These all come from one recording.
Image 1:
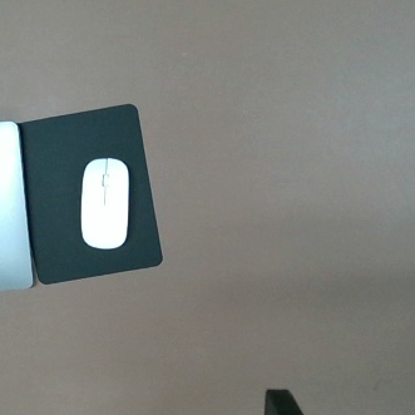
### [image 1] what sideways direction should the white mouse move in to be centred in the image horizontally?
right

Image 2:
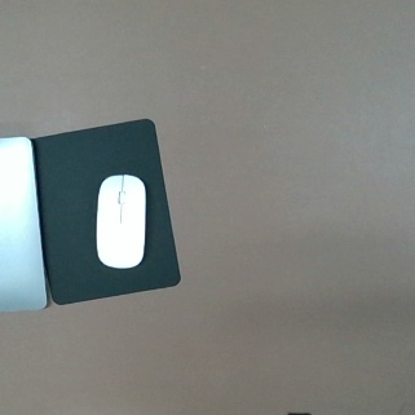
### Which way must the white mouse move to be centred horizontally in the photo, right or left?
right

